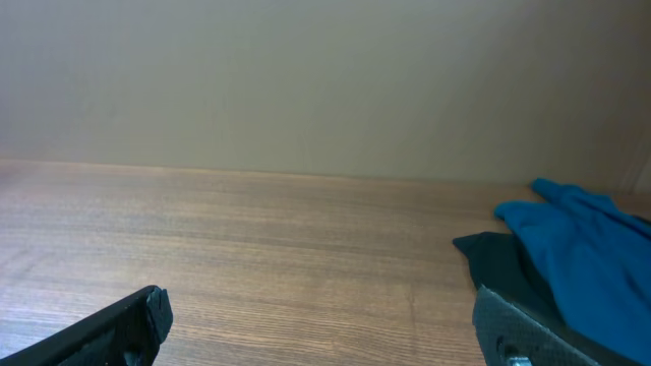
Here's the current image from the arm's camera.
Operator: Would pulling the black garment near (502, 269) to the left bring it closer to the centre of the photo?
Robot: yes
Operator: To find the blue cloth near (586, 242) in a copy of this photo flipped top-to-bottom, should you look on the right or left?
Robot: right
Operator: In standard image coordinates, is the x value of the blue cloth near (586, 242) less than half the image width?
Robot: no
